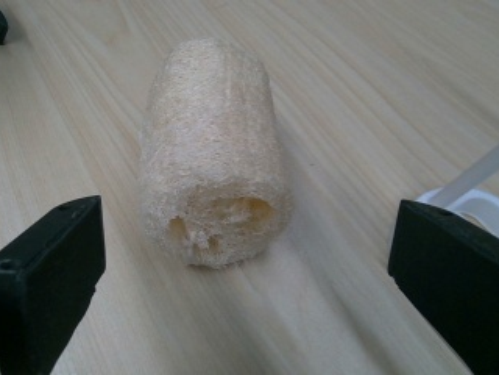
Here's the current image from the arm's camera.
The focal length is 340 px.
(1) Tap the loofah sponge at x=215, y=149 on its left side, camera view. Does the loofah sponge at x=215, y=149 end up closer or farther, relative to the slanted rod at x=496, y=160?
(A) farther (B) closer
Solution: B
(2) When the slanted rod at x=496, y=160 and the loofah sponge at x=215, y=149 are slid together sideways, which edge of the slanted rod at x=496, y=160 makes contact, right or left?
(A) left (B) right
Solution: A
